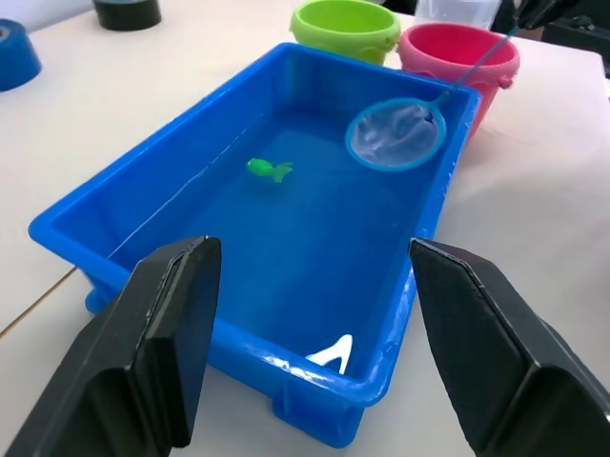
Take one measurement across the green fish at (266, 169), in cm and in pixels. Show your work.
True size ≈ 3.3 cm
Opposite edges: (248, 168), (288, 172)
Apparent size = √((288 − 248)² + (172 − 168)²) = 40 px
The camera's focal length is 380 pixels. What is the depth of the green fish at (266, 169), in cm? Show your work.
Depth = focal length × true size ÷ apparent size = 380 × 3.3 ÷ 40 = 31.4 cm
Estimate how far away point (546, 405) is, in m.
0.057
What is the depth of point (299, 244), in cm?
26.1
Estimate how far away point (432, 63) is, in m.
0.305
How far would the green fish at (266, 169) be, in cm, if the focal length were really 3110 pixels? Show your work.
Depth = focal length × true size ÷ apparent size = 3110 × 3.3 ÷ 40 = 256.6 cm
